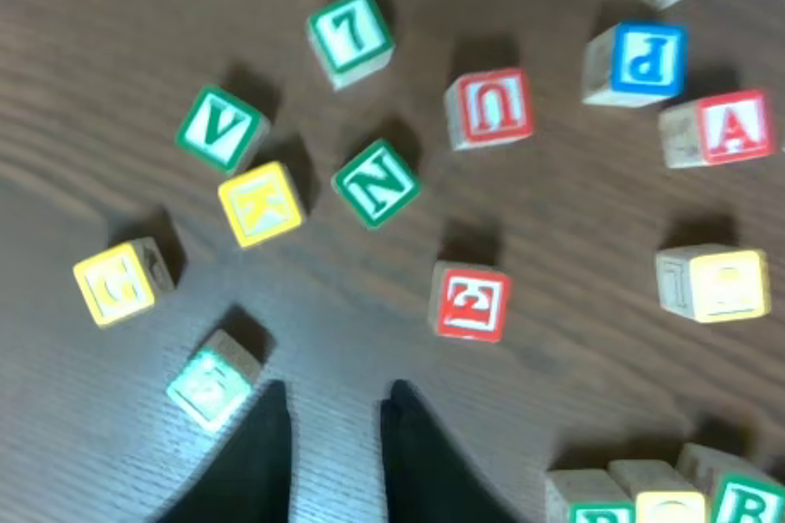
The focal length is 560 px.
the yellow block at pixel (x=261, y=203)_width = 3.1 cm
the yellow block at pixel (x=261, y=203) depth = 24.8 cm
